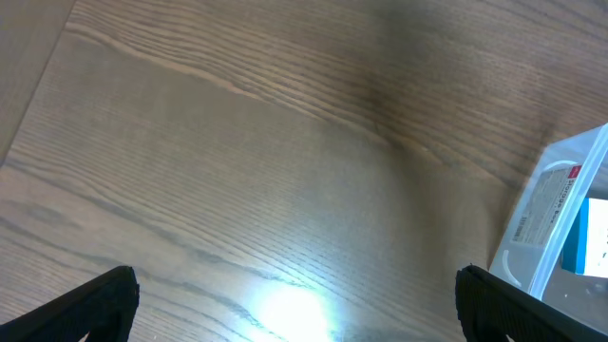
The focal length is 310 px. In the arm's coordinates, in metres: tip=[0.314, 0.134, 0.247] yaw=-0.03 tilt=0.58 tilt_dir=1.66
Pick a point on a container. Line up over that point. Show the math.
Container: at (568, 177)
Spot straight below the gripper: (321, 228)
Offset right in the picture ≈ 0.221 m
Offset up in the picture ≈ 0.052 m
Picture right, in the arm's axes = (cos(yaw), sin(yaw)) = (cos(-0.03), sin(-0.03)) = (1.000, -0.030)
Picture up, in the arm's axes = (-sin(yaw), cos(yaw)) = (0.030, 1.000)
Move = offset right * picture right + offset up * picture up = 0.221 * (1.000, -0.030) + 0.052 * (0.030, 1.000) = (0.223, 0.045) m
New position = tip + move = (0.314, 0.134) + (0.223, 0.045) = (0.537, 0.179) m
Length of the move = sqrt(0.223^2 + 0.045^2) = 0.227 m
Lined up before moving (within 0.02 m)? 0.227 >= 0.02, so no
